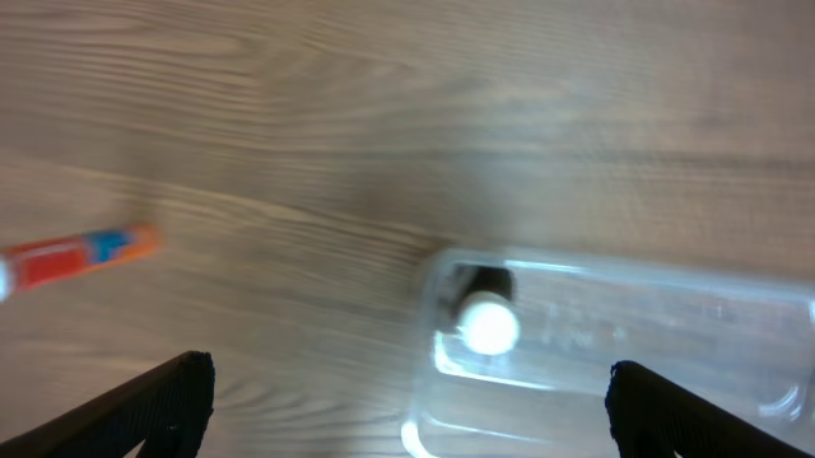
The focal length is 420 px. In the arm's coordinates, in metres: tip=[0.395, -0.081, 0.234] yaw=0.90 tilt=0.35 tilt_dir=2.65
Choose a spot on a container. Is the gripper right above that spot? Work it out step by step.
Container: pixel (715, 328)
Where the gripper would land: (427, 239)
Error right in the picture: about 0.227 m
Error up in the picture: about -0.067 m
Picture right, in the arm's axes = (cos(yaw), sin(yaw)) = (cos(0.90), sin(0.90)) = (0.622, 0.783)
Picture up, in the arm's axes = (-sin(yaw), cos(yaw)) = (-0.783, 0.622)
Move = error right * picture right + error up * picture up = 0.227 * (0.622, 0.783) + (-0.067) * (-0.783, 0.622) = (0.194, 0.136) m
Target = tip + move = (0.395, -0.081) + (0.194, 0.136) = (0.589, 0.055) m
Distance to move = sqrt(0.194^2 + 0.136^2) = 0.237 m
Lined up (within 0.02 m)? 0.237 >= 0.02, so no
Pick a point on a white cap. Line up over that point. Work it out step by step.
White cap: pixel (488, 322)
Where the gripper would land: (427, 239)
Error right in the picture: about 0.035 m
Error up in the picture: about -0.027 m
Picture right, in the arm's axes = (cos(yaw), sin(yaw)) = (cos(0.90), sin(0.90)) = (0.622, 0.783)
Picture up, in the arm's axes = (-sin(yaw), cos(yaw)) = (-0.783, 0.622)
Move = error right * picture right + error up * picture up = 0.035 * (0.622, 0.783) + (-0.027) * (-0.783, 0.622) = (0.043, 0.011) m
Target = tip + move = (0.395, -0.081) + (0.043, 0.011) = (0.438, -0.070) m
Distance to move = sqrt(0.043^2 + 0.011^2) = 0.044 m
Lined up already (within 0.02 m)? 0.044 >= 0.02, so no
